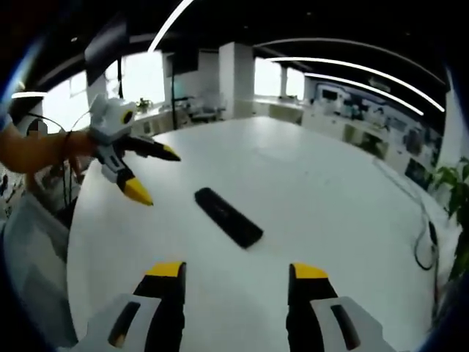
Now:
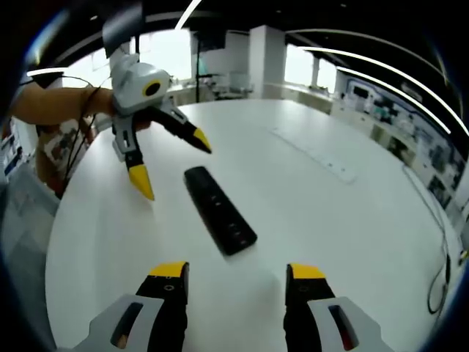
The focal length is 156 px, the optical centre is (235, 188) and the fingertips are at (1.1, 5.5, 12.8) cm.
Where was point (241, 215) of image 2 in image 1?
[246, 218]
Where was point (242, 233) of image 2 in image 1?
[250, 230]
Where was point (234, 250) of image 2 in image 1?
[247, 243]
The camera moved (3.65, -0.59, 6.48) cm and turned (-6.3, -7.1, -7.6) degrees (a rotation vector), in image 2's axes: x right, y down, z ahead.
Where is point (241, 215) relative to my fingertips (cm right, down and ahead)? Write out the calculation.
In image 1: (246, 218)
Lens distortion: small
Corrected for the turn = (246, 218) rotated by (6.3, 7.1, 7.6) degrees = (262, 203)
Shift in x = 262 - 241 = 21 px
Pixels from centre = 262 - 235 = 27 px
Depth = (focal length * move right - pixels from centre * move ahead) / shift = (156 * 3.65 - 27 * 6.48) / 21 = (569.4 - 174.96) / 21 = 394.44 / 21 = 18.8 cm
Right of the camera = (x - centre x) * depth / focal length = (241 - 235) * 18.8 / 156 = 0.7 cm
Down from the camera = (y - centre y) * depth / focal length = (215 - 188) * 18.8 / 156 = 3.3 cm
Offset = (right, down, depth) - fingertips = (0.7, 3.3, 18.8) - (1.1, 5.5, 12.8) = (-0.4, -2.2, 6.0) cm
Would the fingertips close on that exact spot? no
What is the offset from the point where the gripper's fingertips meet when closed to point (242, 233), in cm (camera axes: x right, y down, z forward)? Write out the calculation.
In image 1: (250, 230)
Lens distortion: small
Corrected for the turn = (250, 230) rotated by (6.3, 7.1, 7.6) degrees = (265, 216)
Shift in x = 265 - 242 = 23 px
Pixels from centre = 265 - 235 = 30 px
Depth = (focal length * move right - pixels from centre * move ahead) / shift = (156 * 3.65 - 30 * 6.48) / 23 = (569.4 - 194.4) / 23 = 375 / 23 = 16.3 cm
Right of the camera: about 0.8 cm
Down from the camera: about 4.9 cm
Offset = (right, down, depth) - fingertips = (0.8, 4.9, 16.3) - (1.1, 5.5, 12.8) = (-0.3, -0.6, 3.5) cm
Would the fingertips close on that exact spot? no
